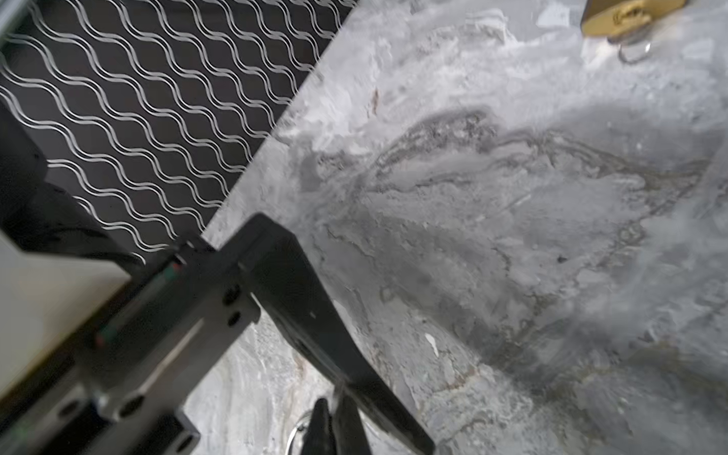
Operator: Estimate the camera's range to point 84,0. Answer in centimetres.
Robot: 48 cm.
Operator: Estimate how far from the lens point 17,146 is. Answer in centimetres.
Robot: 11 cm or so.
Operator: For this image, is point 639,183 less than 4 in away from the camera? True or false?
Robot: false
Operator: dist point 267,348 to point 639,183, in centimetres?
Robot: Close to 28 cm.
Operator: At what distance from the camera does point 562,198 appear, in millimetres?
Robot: Roughly 195 mm.
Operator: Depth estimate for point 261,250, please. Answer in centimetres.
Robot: It's roughly 11 cm from the lens.
